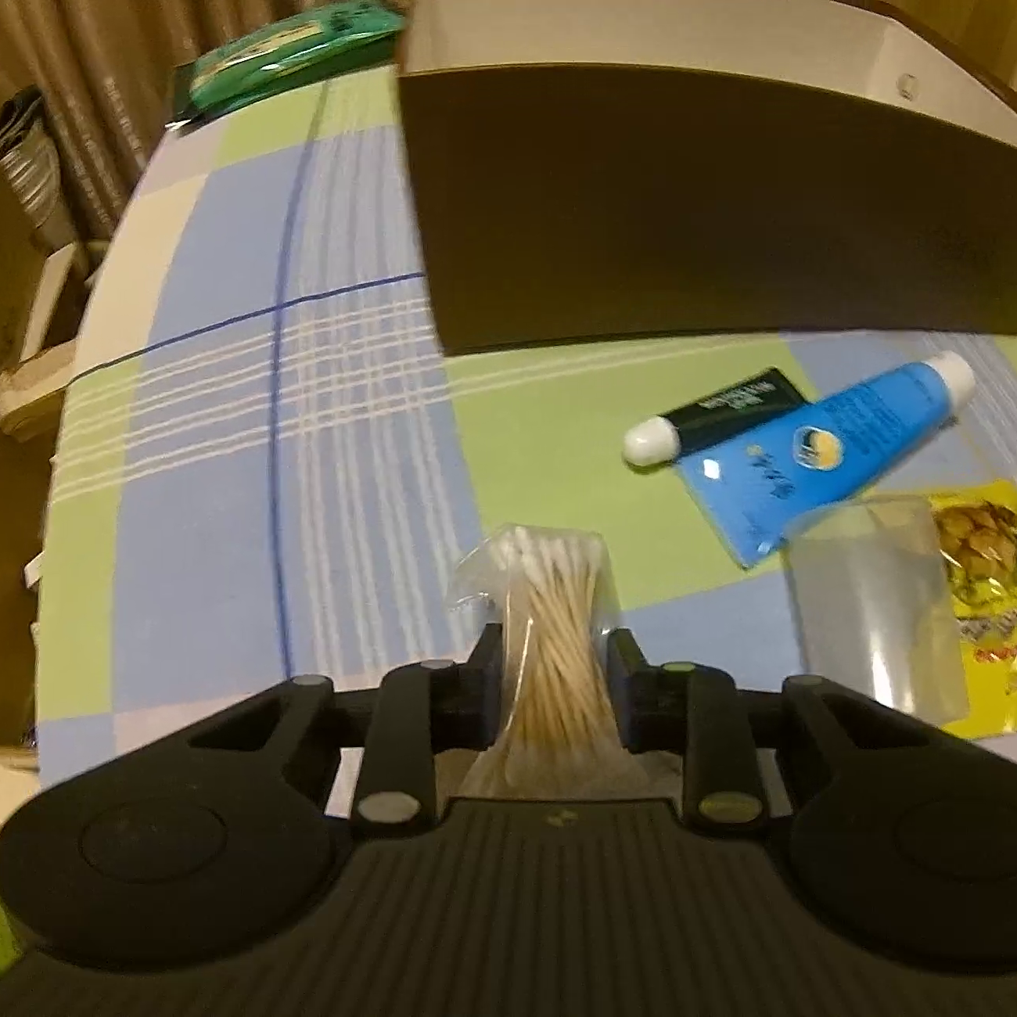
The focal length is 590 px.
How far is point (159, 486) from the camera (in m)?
0.186
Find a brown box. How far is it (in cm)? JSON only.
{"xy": [624, 167], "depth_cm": 15.2}
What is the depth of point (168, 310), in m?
0.228
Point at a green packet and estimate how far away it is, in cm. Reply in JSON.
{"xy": [307, 47], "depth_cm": 31.8}
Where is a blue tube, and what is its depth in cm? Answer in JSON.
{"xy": [810, 457], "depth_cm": 19.0}
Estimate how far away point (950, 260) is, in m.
0.194
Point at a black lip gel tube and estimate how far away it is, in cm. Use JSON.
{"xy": [763, 397], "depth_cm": 20.5}
